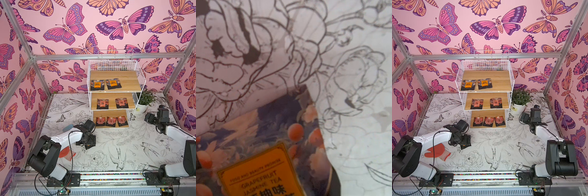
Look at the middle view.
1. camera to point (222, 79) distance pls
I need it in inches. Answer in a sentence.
From the lens, point (222, 79) is about 3 inches away.
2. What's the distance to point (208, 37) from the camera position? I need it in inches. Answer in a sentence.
The camera sees point (208, 37) at a depth of 3 inches.
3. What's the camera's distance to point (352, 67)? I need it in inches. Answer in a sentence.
In camera coordinates, point (352, 67) has a depth of 4 inches.
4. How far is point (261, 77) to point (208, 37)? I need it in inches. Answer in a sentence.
The actual distance between point (261, 77) and point (208, 37) is close to 1 inch.
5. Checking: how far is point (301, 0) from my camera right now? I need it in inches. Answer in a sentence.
Point (301, 0) has a depth from the camera of 3 inches.
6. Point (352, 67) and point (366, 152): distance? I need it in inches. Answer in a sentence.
The 3D distance between point (352, 67) and point (366, 152) comes to 2 inches.
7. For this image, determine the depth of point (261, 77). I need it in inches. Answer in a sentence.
Point (261, 77) is at a depth of 3 inches.
